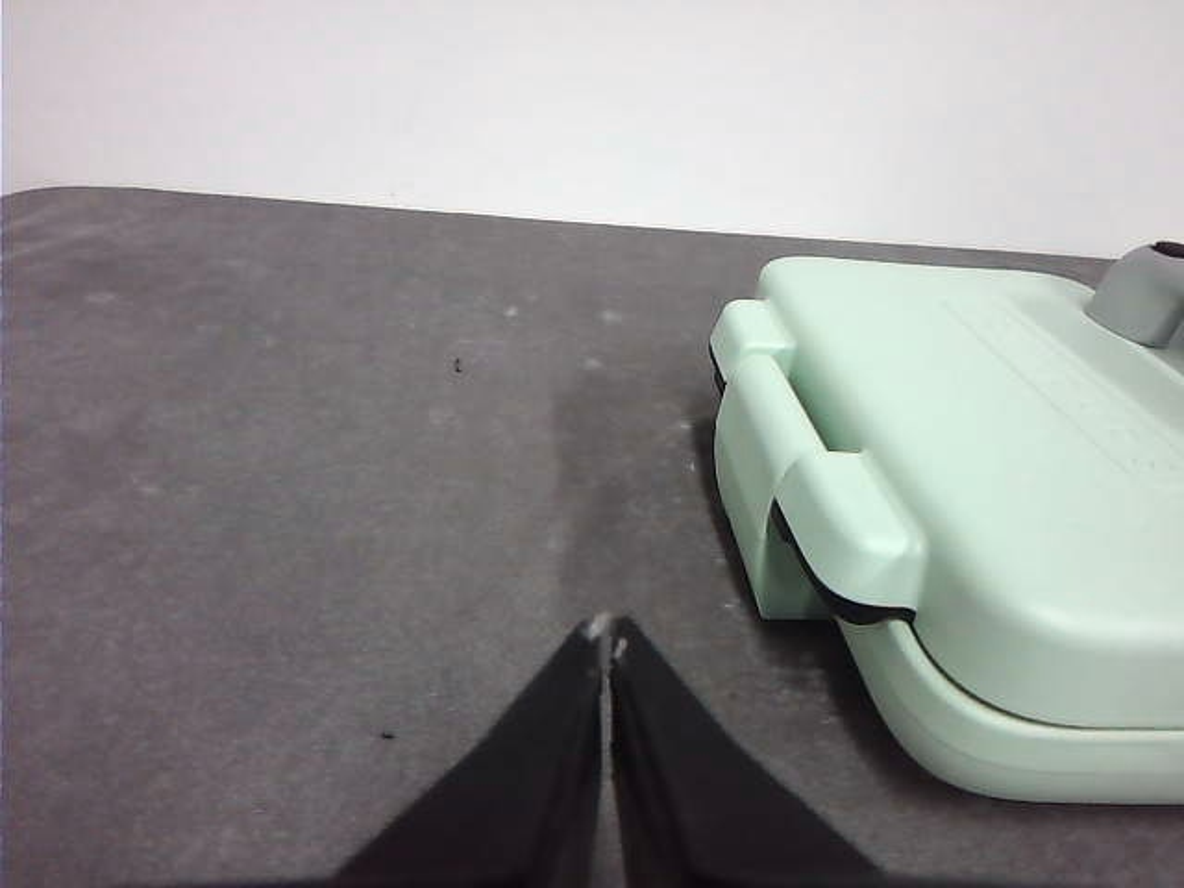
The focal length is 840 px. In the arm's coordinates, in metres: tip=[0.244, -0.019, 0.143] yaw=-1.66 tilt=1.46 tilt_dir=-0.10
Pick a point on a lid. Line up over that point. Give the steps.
Lid: pixel (1012, 430)
Where the gripper would land: below the image
Error right in the image ≈ 0.130 m
Error up in the image ≈ 0.143 m
Image right, in the arm's axes = (cos(yaw), sin(yaw)) = (cos(-1.66), sin(-1.66)) = (-0.089, -0.996)
Image up, in the arm's axes = (-sin(yaw), cos(yaw)) = (0.996, -0.089)
Move = error right × image right + error up × image up = 0.130 × (-0.089, -0.996) + 0.143 × (0.996, -0.089) = (0.131, -0.142) m
Target = tip + move = (0.244, -0.019) + (0.131, -0.142) = (0.375, -0.161) m
Distance to move = √(0.131² + (-0.142)²) = 0.193 m
Lined up before the move (within 0.02 m)? 0.193 ≥ 0.02, so no
